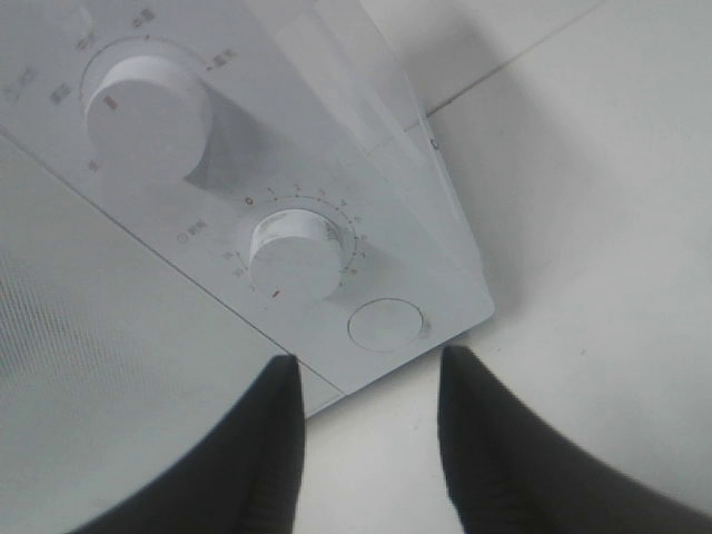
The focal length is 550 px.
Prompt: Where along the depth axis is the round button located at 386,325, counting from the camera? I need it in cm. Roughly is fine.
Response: About 26 cm.

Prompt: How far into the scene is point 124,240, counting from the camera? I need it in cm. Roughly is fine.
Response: About 22 cm.

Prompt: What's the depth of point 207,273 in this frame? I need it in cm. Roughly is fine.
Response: About 23 cm.

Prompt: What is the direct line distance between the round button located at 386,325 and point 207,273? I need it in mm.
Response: About 85 mm.

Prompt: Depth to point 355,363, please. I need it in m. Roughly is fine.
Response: About 0.27 m.

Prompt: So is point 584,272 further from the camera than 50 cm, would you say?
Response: No.

